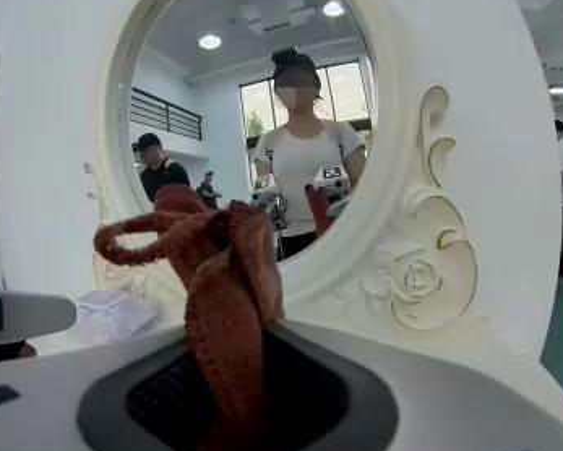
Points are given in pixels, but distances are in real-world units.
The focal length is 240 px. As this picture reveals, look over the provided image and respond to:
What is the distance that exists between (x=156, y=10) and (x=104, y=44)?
12.8 centimetres

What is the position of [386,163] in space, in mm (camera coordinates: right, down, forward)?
(125, -70, 275)

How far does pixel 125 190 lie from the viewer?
1.268 feet

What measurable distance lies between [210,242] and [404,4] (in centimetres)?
40.5

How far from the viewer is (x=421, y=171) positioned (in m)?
0.27

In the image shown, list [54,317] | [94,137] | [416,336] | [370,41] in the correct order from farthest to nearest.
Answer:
1. [94,137]
2. [416,336]
3. [370,41]
4. [54,317]

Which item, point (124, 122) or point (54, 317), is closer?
point (54, 317)

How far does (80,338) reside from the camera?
1.066ft

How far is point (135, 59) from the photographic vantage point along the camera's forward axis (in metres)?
0.37

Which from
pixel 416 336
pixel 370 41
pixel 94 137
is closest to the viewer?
pixel 370 41

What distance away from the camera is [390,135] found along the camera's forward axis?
0.27 metres

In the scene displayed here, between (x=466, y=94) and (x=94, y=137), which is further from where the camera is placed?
(x=94, y=137)

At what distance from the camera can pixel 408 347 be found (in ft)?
1.00

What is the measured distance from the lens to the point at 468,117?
0.27m

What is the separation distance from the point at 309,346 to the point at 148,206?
0.43 meters

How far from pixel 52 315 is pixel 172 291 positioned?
27.3 cm

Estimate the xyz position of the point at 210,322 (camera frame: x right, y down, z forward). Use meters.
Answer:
(-0.025, 0.035, 0.083)

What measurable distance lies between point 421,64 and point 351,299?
320 millimetres

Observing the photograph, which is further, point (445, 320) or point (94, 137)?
point (94, 137)

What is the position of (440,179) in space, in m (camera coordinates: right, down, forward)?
(0.191, -0.050, 0.270)

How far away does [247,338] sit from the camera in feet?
0.29

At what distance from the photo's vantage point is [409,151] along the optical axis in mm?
266

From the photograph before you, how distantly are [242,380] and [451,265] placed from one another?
0.30 meters
